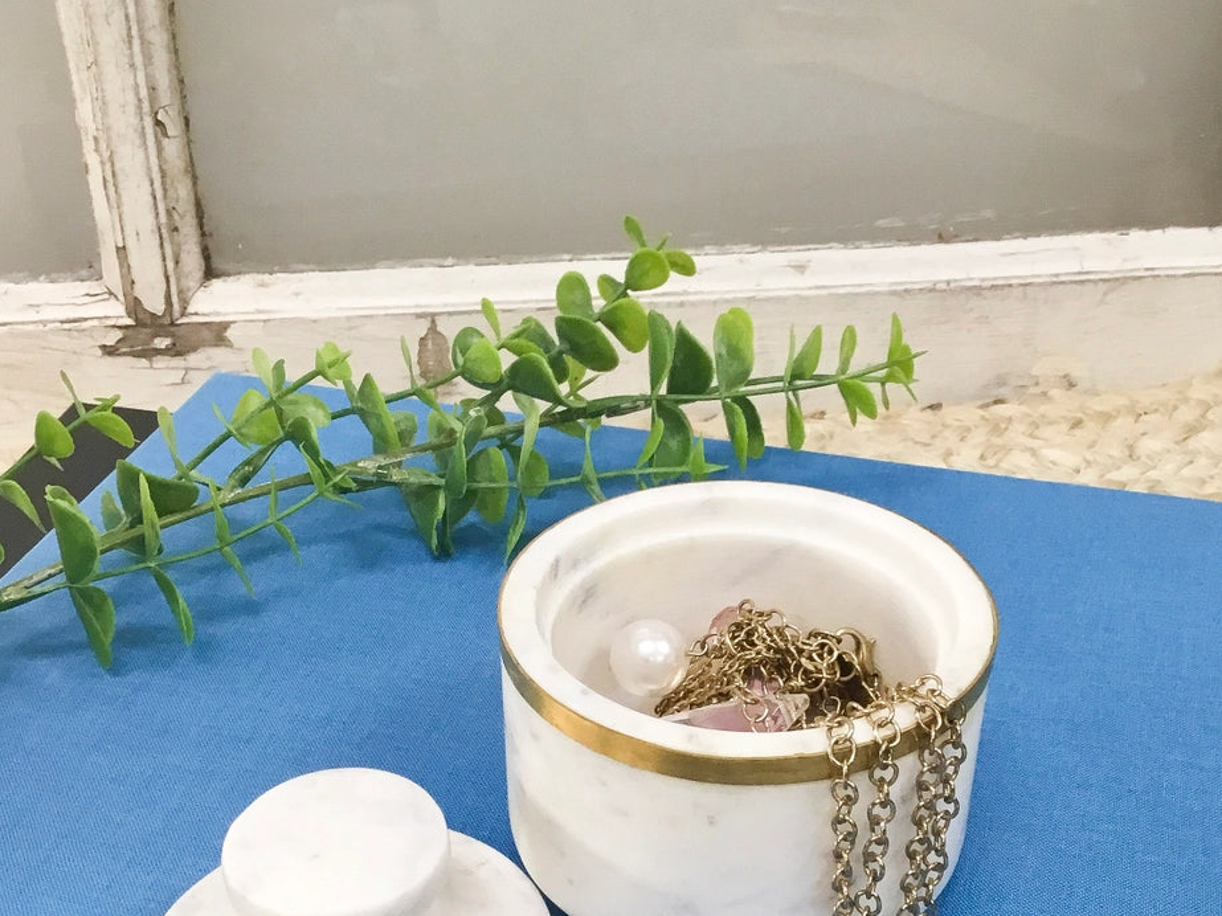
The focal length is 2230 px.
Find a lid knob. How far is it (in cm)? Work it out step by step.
Pixel: (336, 859)
Edges: (227, 888), (448, 831)
Size in pixels = sqrt((448 - 227)^2 + (888 - 831)^2) = 228 px
Actual size ≈ 4.5 cm
Distance from the camera = focal length * actual size / size in pixels = 2230 * 4.5 / 228 = 44.0 cm
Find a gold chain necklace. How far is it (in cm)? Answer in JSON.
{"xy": [834, 704], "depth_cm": 49.7}
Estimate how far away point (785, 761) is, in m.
0.43
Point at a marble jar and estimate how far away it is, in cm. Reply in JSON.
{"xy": [716, 792], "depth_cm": 43.6}
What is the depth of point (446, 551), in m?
0.63
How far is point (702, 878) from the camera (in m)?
0.45
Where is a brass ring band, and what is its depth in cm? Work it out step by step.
Pixel: (712, 760)
Edges: (515, 688), (960, 719)
Size in pixels = sqrt((960 - 515)^2 + (719 - 688)^2) = 446 px
Actual size ≈ 8.7 cm
Distance from the camera = focal length * actual size / size in pixels = 2230 * 8.7 / 446 = 43.5 cm
